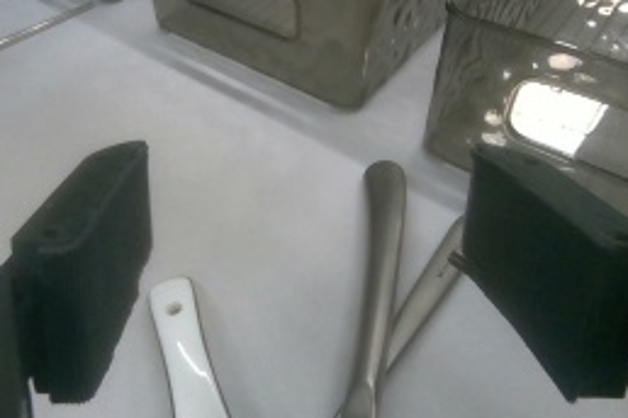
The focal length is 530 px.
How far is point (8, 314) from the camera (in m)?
0.060
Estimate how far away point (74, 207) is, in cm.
7.6
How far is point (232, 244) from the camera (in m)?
0.222
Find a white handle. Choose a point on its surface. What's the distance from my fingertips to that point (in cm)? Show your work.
Where the fingertips would meet: pixel (301, 171), depth ≈ 11.2 cm
White handle: pixel (176, 307), depth ≈ 20.1 cm
Forward = object depth - fingertip depth = 20.1 - 11.2 = 8.9 cm
Right of the fingertips ≈ -4.0 cm
Down from the fingertips ≈ 5.7 cm
Straight-line distance = sqrt(forward^2 + right^2 + down^2) = sqrt(8.9^2 + (-4.0)^2 + 5.7^2) = 11.3 cm
